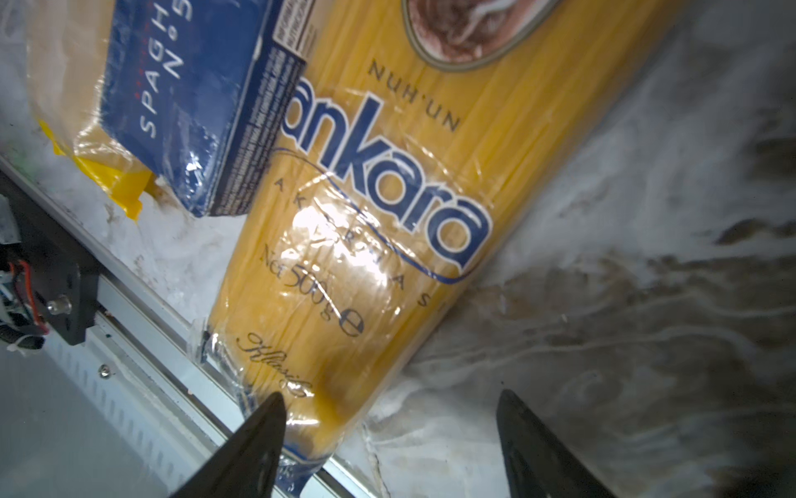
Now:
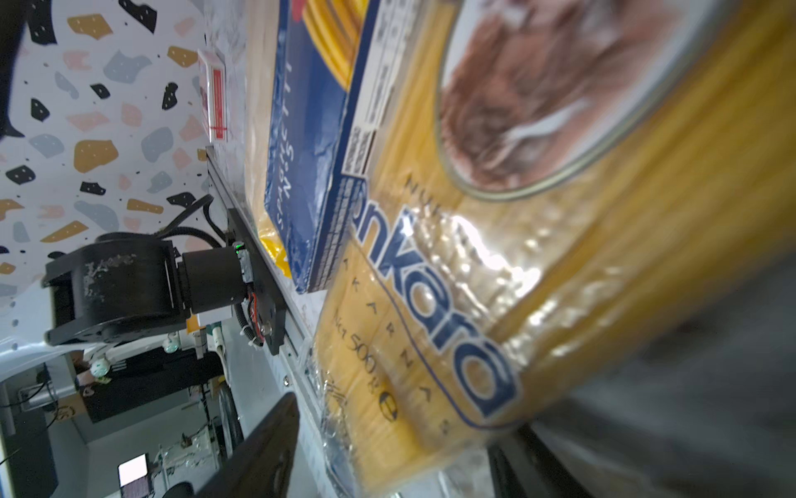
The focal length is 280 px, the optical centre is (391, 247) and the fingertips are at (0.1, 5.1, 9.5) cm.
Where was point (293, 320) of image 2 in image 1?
[117, 285]
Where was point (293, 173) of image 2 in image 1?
[190, 39]
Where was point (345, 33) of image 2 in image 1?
out of view
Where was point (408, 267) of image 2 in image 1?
[372, 159]
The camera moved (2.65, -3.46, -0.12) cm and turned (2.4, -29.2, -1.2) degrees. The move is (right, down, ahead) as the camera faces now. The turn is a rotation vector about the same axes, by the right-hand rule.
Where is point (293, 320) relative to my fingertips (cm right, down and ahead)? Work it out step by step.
In image 1: (117, 285)
Lens distortion: small
Corrected for the turn = (117, 285) rotated by (-2.4, 29.2, 1.2) degrees = (314, 283)
Disparity in y = 283 - 320 = -37 px
Pixels from centre = 283 - 247 = 36 px
Depth = (focal length · move down - pixels from centre · move ahead) / disparity = (280 · (-3.46) - 36 · (-0.12)) / (-37) = (-968.8 - (-4.32)) / (-37) = -964.48 / (-37) = 26.1 cm
Right of the camera ≈ -9.2 cm
Down from the camera ≈ 6.3 cm
From the fingertips = (right, down, depth) - fingertips = (-9.2, 6.3, 26.1) - (0.1, 5.1, 9.5) = (-9.3, 1.2, 16.6) cm
Is that point where the fingertips would close? no
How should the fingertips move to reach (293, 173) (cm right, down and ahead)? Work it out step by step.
In image 1: (190, 39)
Lens distortion: small
Corrected for the turn = (190, 39) rotated by (-2.4, 29.2, 1.2) degrees = (365, 89)
Disparity in y = 89 - 173 = -84 px
Pixels from centre = 89 - 247 = -158 px
Depth = (focal length · move down - pixels from centre · move ahead) / disparity = (280 · (-3.46) - (-158) · (-0.12)) / (-84) = (-968.8 - 18.96) / (-84) = -987.76 / (-84) = 11.8 cm
Right of the camera ≈ -4.1 cm
Down from the camera ≈ -2.9 cm
From the fingertips = (right, down, depth) - fingertips = (-4.1, -2.9, 11.8) - (0.1, 5.1, 9.5) = (-4.2, -8.0, 2.3) cm
Is that point where the fingertips would close? no
